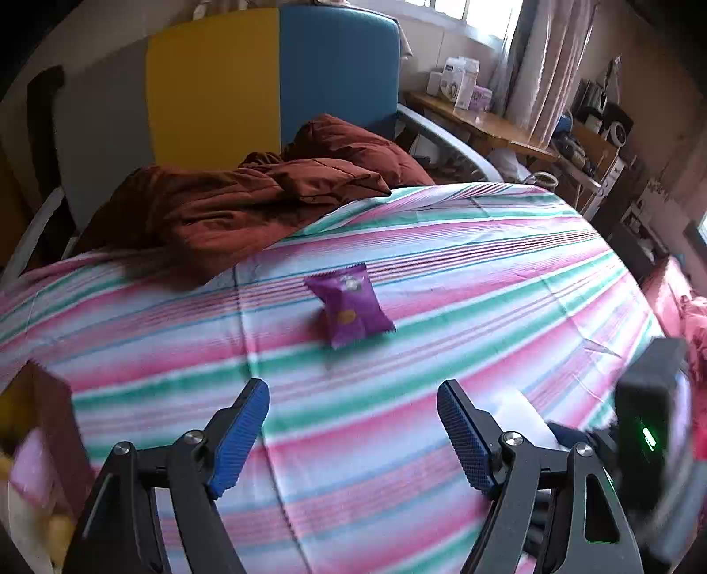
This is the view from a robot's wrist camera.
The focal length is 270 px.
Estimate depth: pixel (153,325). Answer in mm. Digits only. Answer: 196
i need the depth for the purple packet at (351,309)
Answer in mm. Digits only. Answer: 206
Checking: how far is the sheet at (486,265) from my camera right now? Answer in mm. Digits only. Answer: 294
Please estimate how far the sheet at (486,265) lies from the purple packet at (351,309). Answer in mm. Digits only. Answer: 191
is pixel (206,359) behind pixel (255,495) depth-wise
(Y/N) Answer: Y
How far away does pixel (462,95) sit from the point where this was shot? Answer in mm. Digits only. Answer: 767
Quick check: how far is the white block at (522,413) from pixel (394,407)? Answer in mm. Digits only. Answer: 113
